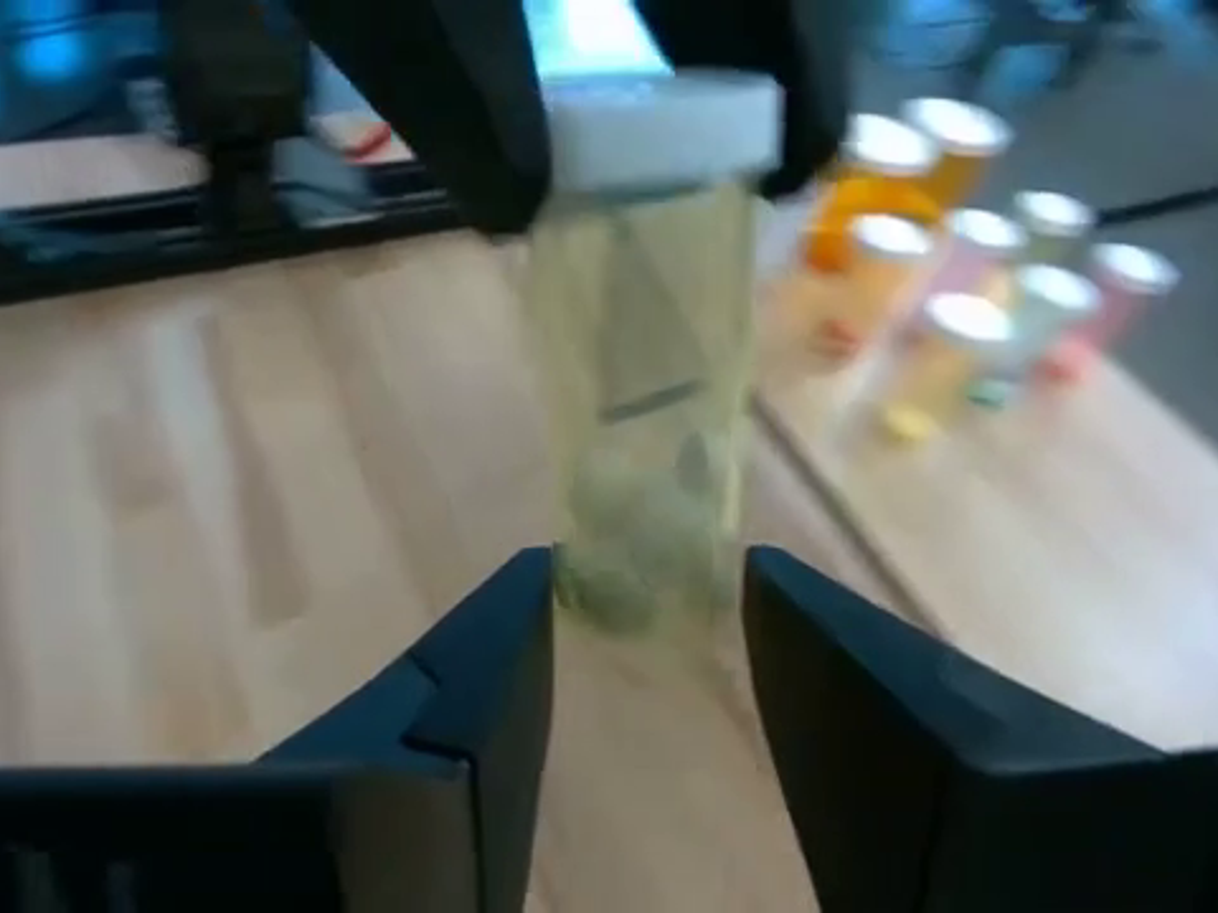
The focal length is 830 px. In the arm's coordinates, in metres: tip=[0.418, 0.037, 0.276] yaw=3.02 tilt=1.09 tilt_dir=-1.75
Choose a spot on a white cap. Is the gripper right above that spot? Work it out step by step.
White cap: at (648, 130)
Where the gripper would land: (670, 589)
Gap right in the image ≈ -0.013 m
Gap up in the image ≈ 0.005 m
Image right, in the arm's axes = (cos(yaw), sin(yaw)) = (cos(3.02), sin(3.02)) = (-0.993, 0.121)
Image up, in the arm's axes = (-sin(yaw), cos(yaw)) = (-0.121, -0.993)
Move = gap right · image right + gap up · image up = -0.013 · (-0.993, 0.121) + 0.005 · (-0.121, -0.993) = (0.012, -0.007) m
New position = tip + move = (0.418, 0.037) + (0.012, -0.007) = (0.430, 0.030) m
Distance to move = √(0.012² + (-0.007)²) = 0.014 m
Lined up (within 0.02 m)? 0.014 < 0.02, so yes
